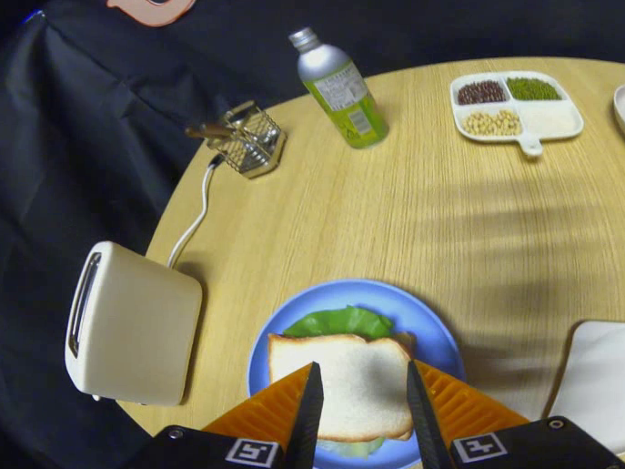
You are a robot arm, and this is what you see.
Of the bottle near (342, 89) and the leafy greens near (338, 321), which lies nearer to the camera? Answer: the leafy greens
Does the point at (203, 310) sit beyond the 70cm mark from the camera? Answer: no
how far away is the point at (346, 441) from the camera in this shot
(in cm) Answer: approximately 19.5cm
